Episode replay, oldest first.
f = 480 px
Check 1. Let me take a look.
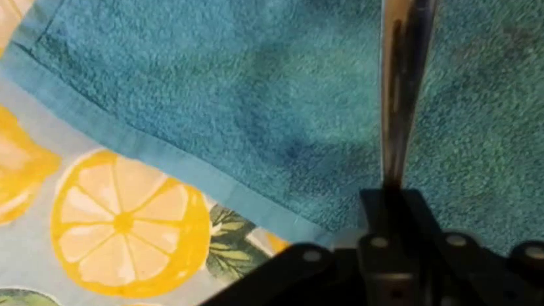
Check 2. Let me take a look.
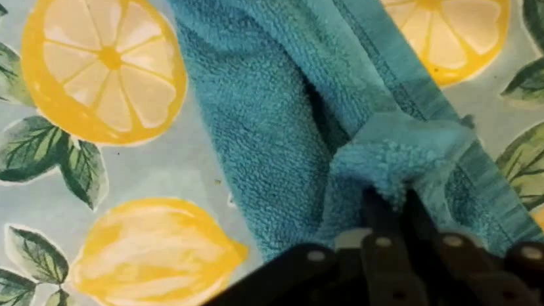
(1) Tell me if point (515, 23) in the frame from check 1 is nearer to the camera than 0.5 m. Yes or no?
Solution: Yes
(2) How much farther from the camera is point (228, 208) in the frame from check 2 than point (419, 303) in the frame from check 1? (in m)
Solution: 0.150 m
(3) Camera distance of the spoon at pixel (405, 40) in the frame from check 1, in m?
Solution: 0.132 m
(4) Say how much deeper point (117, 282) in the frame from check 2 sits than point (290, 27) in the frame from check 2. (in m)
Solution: 0.061 m
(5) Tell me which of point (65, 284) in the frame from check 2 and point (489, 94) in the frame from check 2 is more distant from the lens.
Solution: Point (65, 284) in the frame from check 2
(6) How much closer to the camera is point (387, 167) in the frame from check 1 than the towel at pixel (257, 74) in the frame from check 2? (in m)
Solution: 0.045 m
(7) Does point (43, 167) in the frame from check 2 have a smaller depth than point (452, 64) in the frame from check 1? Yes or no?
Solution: No
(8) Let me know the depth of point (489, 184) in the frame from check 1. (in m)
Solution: 0.230 m
